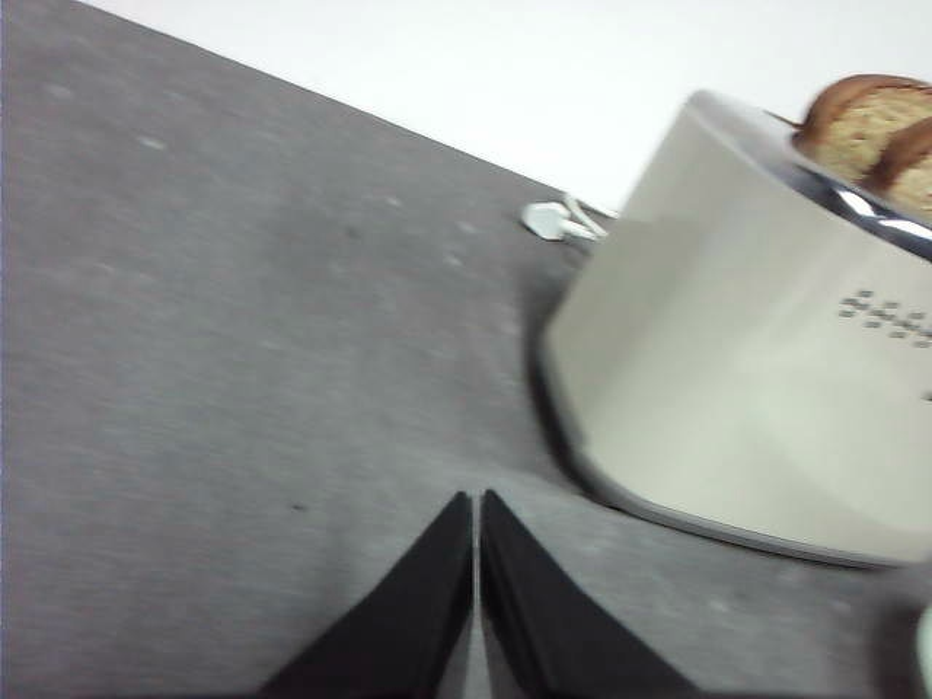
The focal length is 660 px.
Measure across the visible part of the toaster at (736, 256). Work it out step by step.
Physical size ≈ 21.7 cm
Edges: (736, 102), (736, 543)
Size in the image = 543 − 102 = 441 px
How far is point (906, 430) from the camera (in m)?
0.299
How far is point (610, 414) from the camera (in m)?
0.316
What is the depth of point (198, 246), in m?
0.377
